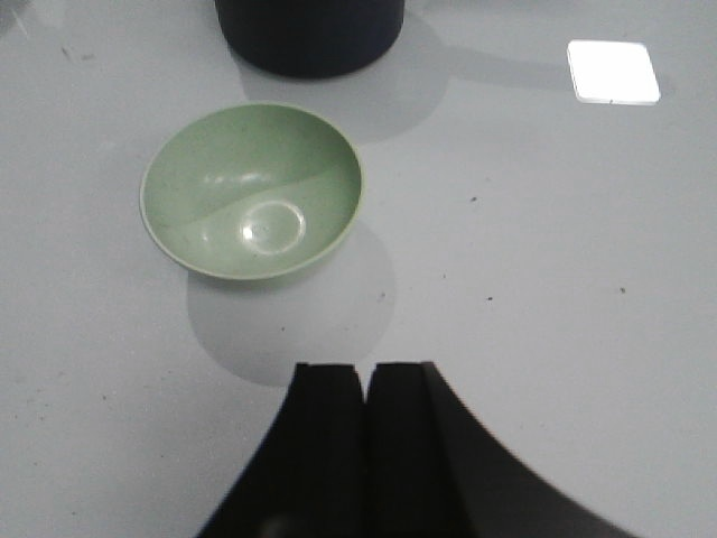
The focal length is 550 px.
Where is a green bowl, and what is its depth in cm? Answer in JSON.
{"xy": [250, 195], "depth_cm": 39.9}
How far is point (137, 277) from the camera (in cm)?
36.3
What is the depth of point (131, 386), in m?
0.328
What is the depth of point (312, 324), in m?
0.349
